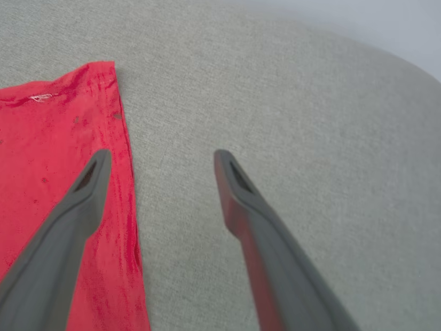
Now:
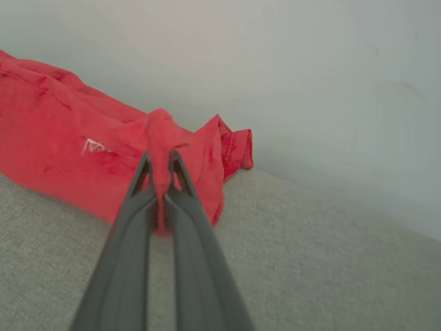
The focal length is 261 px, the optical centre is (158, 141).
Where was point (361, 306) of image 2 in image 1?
[306, 67]
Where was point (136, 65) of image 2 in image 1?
out of view
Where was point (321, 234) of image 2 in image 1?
[288, 30]
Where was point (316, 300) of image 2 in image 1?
[275, 62]
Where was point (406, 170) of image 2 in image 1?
out of view
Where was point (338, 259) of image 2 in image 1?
[297, 44]
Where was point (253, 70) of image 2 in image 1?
out of view
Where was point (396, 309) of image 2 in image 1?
[331, 70]
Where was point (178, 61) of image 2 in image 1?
out of view
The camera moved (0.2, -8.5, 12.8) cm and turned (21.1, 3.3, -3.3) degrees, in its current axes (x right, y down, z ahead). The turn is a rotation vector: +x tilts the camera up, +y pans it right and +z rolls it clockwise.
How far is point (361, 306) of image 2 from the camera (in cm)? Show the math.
Same point in image 1: (306, 67)
Lens distortion: too large to triangulate
Estimated depth ~ 18.5 cm
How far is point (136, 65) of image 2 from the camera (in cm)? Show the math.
Same point in image 1: out of view, so can't triangulate
Estimated depth ~ 39.4 cm
